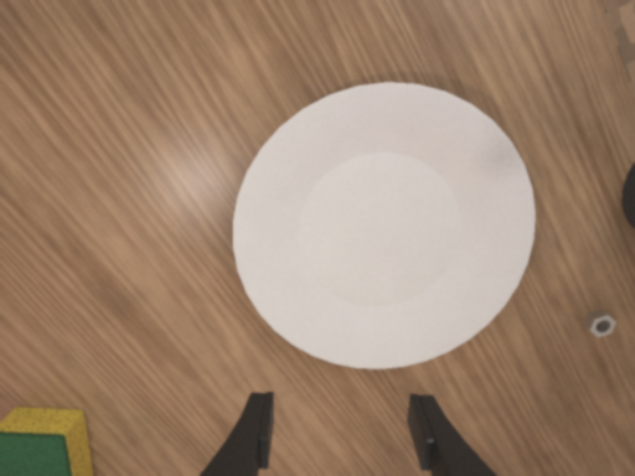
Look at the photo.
left/right shift for the plate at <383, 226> (inches; positive means right) ... 1.9
claw tip to the nut distance (inches) ... 13.2
fingertip closer (the sponge or the spot at <236, 247>) ... spot at <236, 247>
